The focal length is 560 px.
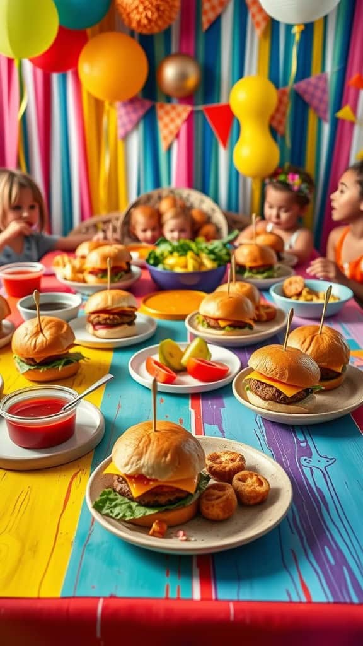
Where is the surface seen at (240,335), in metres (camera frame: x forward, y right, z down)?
(1.93, 0.20, 0.04)

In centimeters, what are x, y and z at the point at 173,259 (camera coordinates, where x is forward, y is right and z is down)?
(253, -4, -29)

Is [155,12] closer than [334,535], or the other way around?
[334,535]

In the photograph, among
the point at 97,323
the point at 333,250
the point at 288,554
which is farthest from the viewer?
the point at 333,250

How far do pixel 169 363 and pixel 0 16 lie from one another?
2043 mm

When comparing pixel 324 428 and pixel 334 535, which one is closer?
pixel 334 535

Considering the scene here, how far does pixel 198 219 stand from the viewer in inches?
139

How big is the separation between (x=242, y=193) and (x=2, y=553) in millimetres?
3450

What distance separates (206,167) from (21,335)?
2.76 metres

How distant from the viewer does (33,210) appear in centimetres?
308

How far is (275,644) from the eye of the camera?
901 mm

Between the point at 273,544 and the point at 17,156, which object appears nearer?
the point at 273,544

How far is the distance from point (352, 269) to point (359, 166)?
0.61 meters

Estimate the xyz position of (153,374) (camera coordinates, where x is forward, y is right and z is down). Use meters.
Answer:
(1.71, -0.09, 0.16)

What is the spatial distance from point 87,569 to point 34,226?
105 inches

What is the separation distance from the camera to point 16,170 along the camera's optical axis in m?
3.24

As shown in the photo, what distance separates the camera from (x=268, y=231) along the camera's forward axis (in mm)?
3150

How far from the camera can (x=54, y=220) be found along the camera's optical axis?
13.8 feet

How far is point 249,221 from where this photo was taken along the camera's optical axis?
3902 mm

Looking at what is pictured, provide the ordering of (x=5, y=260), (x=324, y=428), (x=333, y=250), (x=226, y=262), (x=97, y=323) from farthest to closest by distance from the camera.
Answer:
(x=333, y=250), (x=5, y=260), (x=226, y=262), (x=97, y=323), (x=324, y=428)

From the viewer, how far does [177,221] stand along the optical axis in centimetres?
333

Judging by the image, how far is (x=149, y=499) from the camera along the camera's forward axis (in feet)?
3.45

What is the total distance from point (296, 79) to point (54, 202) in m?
1.93
